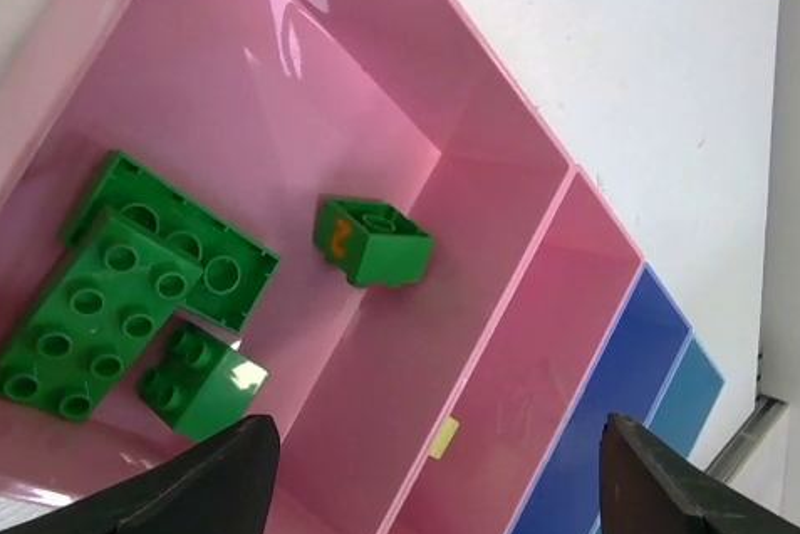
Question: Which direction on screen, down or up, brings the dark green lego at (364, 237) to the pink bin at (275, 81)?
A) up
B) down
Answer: A

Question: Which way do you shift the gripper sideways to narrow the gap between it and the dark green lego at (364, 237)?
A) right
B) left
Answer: B

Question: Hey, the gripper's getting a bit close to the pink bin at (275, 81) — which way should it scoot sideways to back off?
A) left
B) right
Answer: B

